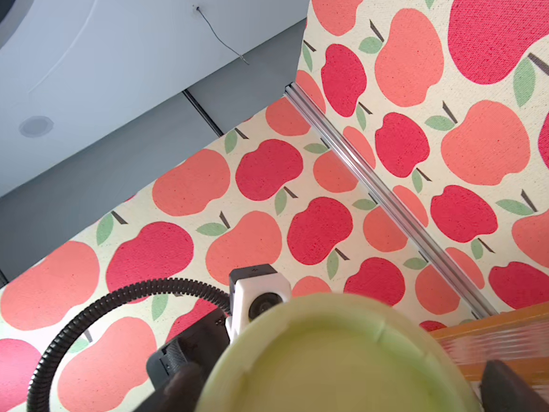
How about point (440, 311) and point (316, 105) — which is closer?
point (440, 311)

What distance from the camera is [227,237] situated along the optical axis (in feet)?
2.681

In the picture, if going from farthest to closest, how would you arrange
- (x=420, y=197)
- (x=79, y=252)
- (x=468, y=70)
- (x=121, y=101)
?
(x=121, y=101)
(x=79, y=252)
(x=420, y=197)
(x=468, y=70)

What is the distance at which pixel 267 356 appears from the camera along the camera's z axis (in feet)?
0.296

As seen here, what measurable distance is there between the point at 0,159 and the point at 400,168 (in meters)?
2.205

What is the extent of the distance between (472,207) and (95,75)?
2.026 meters

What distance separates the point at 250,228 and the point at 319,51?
1.440ft

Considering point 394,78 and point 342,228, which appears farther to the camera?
point 342,228

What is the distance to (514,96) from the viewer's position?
16.29 inches

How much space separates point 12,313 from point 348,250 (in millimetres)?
728

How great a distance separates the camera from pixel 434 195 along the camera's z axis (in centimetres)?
69.2

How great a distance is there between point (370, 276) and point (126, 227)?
59.8 cm

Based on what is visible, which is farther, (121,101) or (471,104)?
(121,101)

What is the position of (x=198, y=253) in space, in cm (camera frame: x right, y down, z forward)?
(-17.0, 10.5, 80.5)

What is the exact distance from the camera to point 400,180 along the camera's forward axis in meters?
0.769

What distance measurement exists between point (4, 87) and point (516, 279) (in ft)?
7.136

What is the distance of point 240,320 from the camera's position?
18.5cm

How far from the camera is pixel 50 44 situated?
1682mm

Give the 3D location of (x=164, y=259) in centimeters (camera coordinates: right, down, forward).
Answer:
(-24.3, 11.4, 80.1)

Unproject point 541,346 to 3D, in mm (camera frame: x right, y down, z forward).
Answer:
(297, 147, 304)

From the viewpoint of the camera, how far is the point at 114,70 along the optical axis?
6.554 feet

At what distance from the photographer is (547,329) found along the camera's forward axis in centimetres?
31.0

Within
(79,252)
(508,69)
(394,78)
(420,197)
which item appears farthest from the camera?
(79,252)
